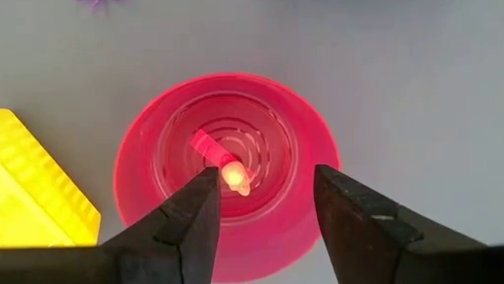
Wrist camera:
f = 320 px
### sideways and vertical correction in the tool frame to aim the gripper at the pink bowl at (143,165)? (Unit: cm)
Left by 6.4 centimetres, down by 3.0 centimetres

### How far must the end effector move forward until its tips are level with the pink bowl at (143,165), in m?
Roughly 0.073 metres

